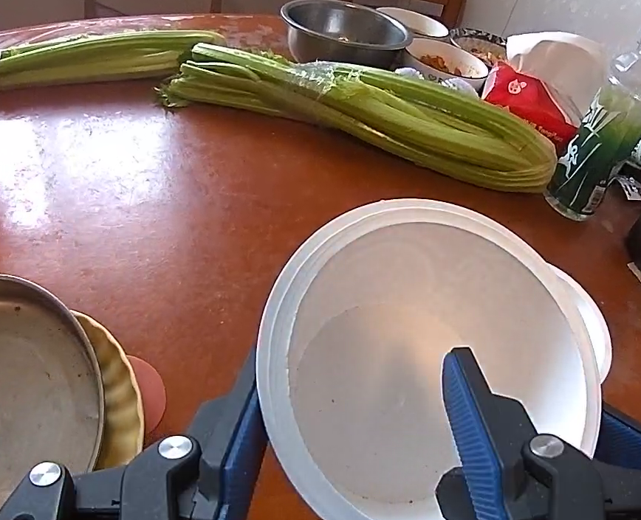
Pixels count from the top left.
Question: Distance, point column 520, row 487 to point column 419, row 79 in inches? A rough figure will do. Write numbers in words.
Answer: Sixteen inches.

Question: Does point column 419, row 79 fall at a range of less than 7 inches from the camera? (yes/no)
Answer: No.

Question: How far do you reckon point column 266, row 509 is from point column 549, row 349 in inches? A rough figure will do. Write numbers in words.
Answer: Six inches.

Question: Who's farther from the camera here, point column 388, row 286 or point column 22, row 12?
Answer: Point column 22, row 12.

